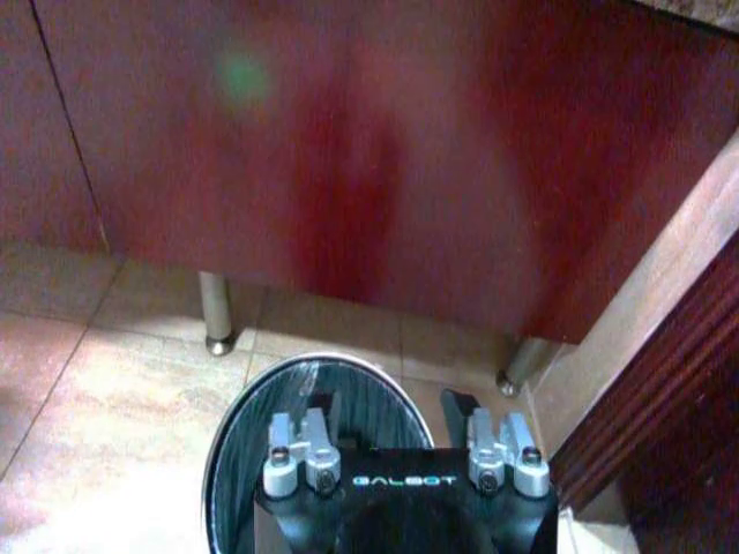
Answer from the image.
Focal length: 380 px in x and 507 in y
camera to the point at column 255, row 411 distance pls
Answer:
422 mm
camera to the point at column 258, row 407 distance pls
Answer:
423 mm
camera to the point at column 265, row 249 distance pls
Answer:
533 mm
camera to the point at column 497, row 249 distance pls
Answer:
526 mm
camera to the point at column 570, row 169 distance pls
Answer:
457 mm
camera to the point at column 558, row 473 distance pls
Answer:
665 mm
